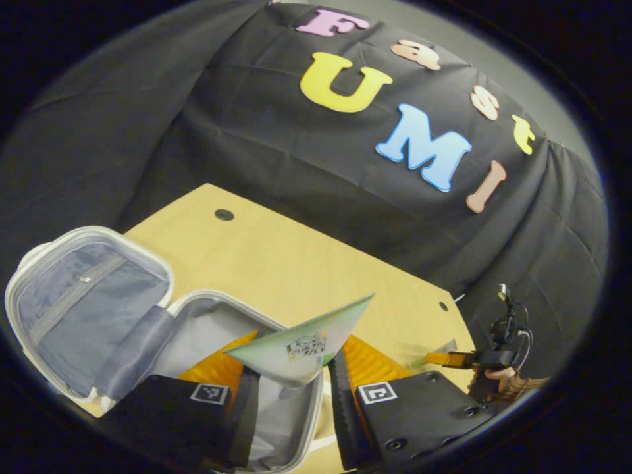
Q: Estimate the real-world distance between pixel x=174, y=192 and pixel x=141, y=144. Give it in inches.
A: Approximately 15.1 inches.
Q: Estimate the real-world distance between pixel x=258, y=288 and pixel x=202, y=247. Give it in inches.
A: Approximately 6.8 inches.
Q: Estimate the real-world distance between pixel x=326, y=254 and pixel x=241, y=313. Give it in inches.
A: Approximately 16.6 inches.
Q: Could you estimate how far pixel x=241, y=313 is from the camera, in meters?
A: Approximately 0.278 meters.
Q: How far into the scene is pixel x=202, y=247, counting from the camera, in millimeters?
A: Approximately 443 millimeters.
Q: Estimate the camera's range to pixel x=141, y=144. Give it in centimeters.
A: Approximately 65.3 centimeters.
